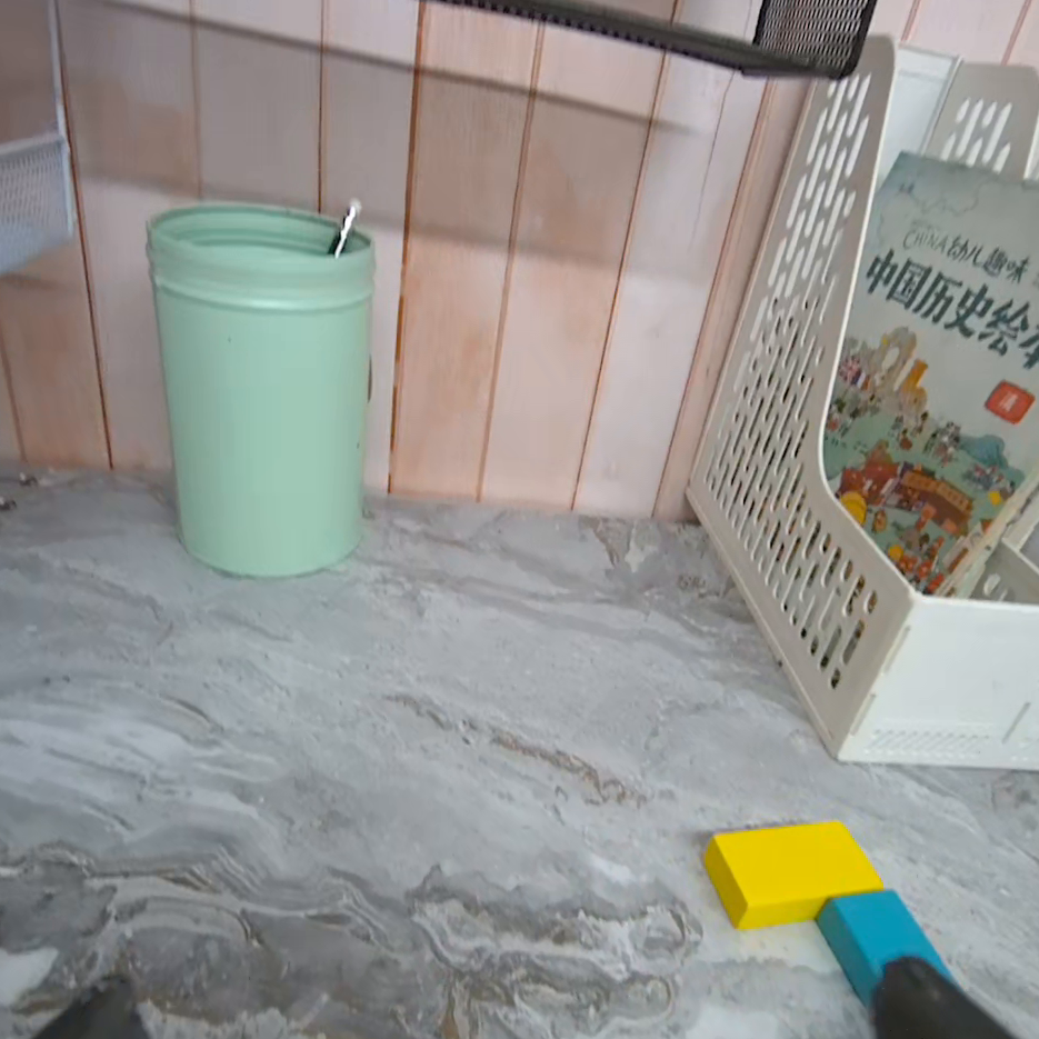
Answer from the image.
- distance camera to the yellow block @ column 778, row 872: 28 centimeters
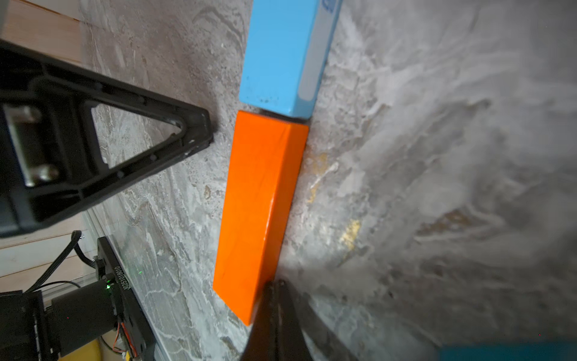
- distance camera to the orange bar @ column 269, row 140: 7 centimeters
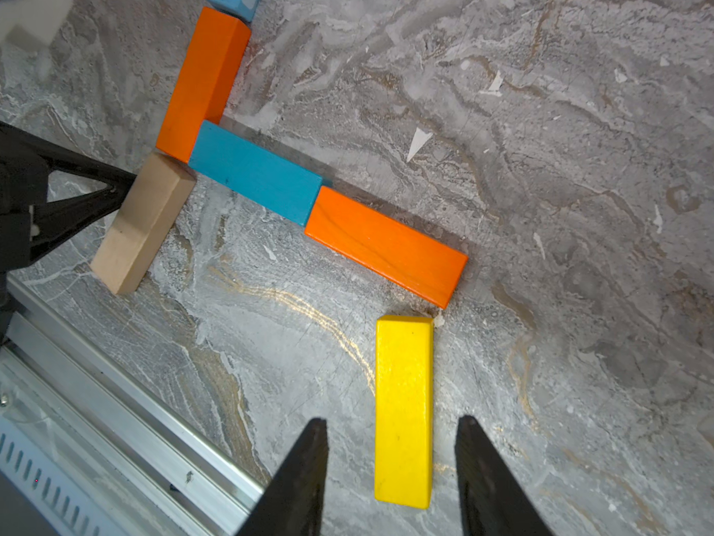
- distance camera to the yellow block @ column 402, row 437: 18 centimeters
